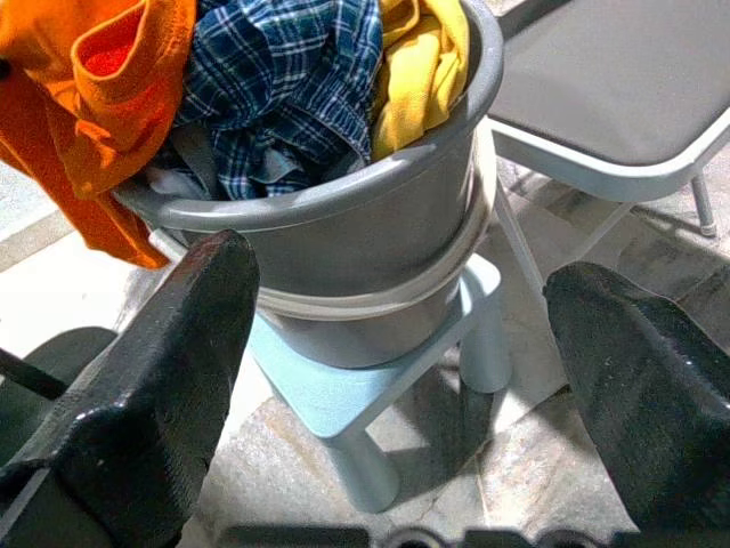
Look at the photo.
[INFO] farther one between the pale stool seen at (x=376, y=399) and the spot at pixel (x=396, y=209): The pale stool seen at (x=376, y=399)
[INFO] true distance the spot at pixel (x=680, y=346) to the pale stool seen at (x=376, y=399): 47.7 centimeters
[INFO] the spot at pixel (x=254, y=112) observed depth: 26.1 centimeters
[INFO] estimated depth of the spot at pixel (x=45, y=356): 98.9 centimeters
